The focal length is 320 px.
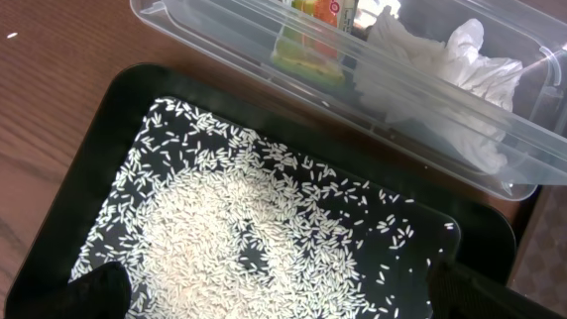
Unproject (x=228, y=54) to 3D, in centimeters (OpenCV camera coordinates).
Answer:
(-4.1, -7.8, 24.2)

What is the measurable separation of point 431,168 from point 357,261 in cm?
8.6

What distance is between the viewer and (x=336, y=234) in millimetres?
230

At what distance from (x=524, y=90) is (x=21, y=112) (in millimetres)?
381

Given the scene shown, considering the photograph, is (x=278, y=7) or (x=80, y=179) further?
(x=80, y=179)

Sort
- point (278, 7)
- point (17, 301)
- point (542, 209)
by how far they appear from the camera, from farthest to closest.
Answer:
1. point (542, 209)
2. point (17, 301)
3. point (278, 7)

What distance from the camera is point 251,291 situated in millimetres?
224

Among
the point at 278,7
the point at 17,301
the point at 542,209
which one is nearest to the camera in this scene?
the point at 278,7

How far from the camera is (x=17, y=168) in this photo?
9.14 inches

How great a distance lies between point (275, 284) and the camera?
0.737 feet

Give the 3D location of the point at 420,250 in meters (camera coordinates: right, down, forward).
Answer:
(0.098, 0.065, 0.231)

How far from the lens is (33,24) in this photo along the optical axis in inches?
9.61

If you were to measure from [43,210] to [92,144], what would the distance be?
0.077 metres

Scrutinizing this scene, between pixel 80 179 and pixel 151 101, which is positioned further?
pixel 151 101

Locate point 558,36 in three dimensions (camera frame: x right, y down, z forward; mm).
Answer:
(207, -93, 247)

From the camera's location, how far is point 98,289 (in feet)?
0.257

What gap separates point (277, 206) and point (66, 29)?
212 millimetres

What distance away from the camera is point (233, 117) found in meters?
0.234

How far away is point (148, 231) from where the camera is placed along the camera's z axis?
0.227 meters

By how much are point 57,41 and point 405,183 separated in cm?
28.2

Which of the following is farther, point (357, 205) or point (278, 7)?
point (357, 205)

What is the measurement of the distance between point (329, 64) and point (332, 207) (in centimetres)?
10.1

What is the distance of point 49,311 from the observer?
6.3cm
